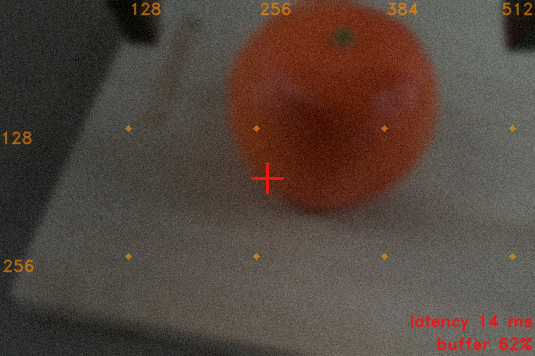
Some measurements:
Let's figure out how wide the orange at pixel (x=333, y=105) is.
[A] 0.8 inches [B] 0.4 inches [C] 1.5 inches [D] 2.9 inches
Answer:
[D]
